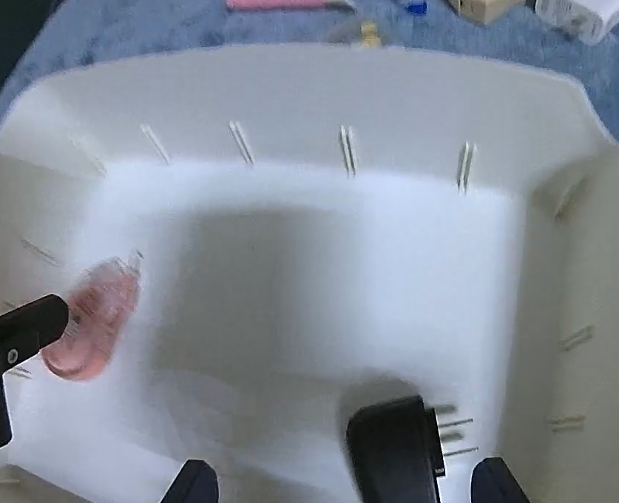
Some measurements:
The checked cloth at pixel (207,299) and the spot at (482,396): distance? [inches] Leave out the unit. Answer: can't see any checked cloth
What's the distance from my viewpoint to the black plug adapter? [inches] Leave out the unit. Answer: 6.3
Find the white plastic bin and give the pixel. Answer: (590,124)
